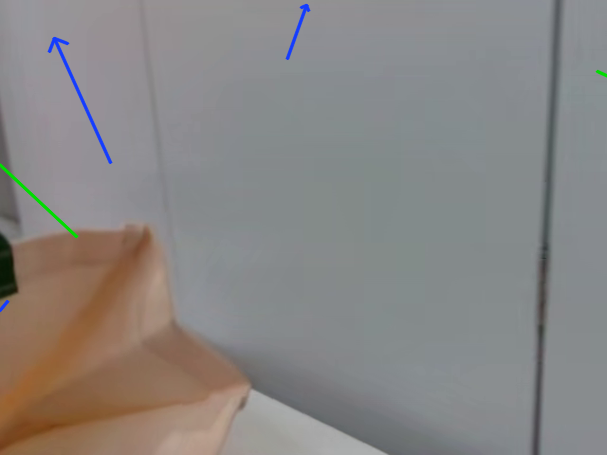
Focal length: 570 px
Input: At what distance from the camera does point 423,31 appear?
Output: 359 mm
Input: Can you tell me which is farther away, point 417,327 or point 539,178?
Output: Point 417,327
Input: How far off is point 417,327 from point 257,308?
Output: 183 mm
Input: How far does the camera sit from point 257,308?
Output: 551 mm
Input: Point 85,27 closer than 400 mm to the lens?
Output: Nope
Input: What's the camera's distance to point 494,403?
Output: 392 mm
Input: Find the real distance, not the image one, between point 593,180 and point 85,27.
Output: 554 mm
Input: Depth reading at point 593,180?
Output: 309 mm
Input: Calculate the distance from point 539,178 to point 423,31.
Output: 115 mm
